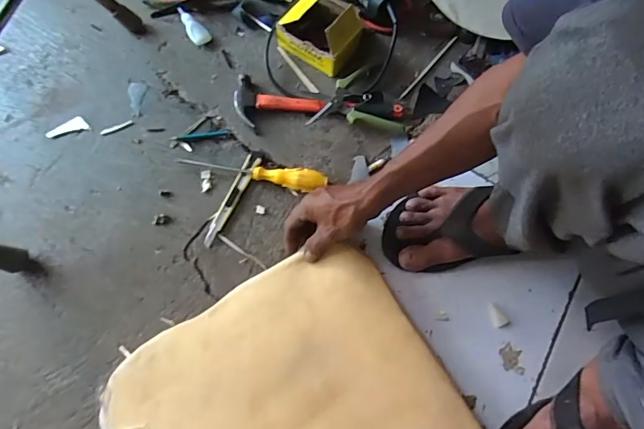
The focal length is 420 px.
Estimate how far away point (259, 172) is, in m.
0.61
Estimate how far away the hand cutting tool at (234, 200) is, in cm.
61.7
